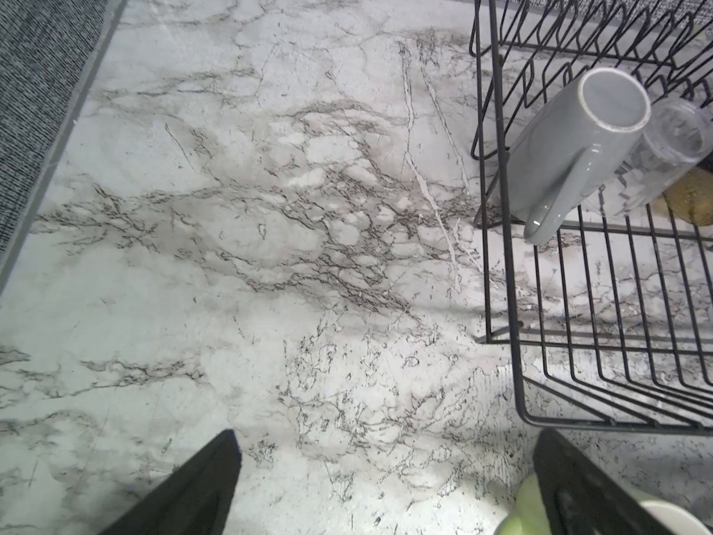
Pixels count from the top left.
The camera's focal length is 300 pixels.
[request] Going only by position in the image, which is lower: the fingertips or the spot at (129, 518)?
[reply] The spot at (129, 518)
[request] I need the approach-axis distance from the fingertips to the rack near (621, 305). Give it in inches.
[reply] 7.6 in
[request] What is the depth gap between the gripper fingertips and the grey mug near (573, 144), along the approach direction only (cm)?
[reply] 16.5 cm
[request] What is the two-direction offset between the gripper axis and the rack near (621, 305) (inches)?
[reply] 9.5 in right; 2.9 in down
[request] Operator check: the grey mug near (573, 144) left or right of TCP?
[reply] Right
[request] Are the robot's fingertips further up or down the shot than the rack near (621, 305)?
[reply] Down
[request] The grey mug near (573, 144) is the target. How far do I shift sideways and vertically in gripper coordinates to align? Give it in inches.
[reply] 5.3 in right; 2.7 in up
